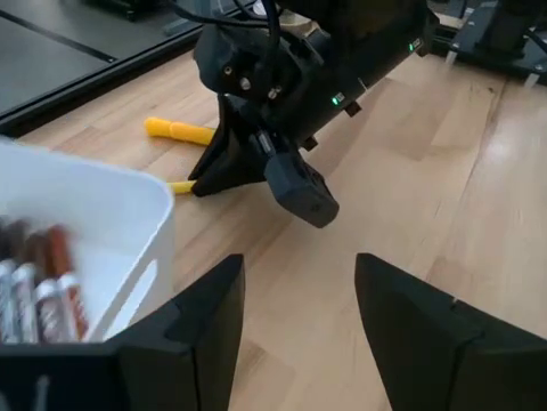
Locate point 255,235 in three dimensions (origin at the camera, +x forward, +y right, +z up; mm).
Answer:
(291, -14, -24)

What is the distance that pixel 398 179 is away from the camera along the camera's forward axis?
0.349 meters

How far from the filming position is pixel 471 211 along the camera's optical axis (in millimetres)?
324

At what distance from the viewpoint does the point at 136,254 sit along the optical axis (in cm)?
26.3

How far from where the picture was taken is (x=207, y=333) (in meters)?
0.066

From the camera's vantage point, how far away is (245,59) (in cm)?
23.1

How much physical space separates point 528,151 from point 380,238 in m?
0.225

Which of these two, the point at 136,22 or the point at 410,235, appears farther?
the point at 136,22

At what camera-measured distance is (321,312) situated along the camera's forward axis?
0.817 ft

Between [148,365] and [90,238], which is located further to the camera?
[90,238]

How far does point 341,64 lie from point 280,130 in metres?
0.063

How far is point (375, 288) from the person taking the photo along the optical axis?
0.090m

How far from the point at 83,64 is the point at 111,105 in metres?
2.197

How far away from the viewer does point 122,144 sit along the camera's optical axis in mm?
359

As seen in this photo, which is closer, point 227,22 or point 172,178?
point 227,22

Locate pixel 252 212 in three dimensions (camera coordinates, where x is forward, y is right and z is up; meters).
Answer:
(0.308, -0.018, -0.006)

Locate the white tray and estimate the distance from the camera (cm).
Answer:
[27, 263], 24.5 cm

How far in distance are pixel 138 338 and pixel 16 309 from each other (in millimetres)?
214
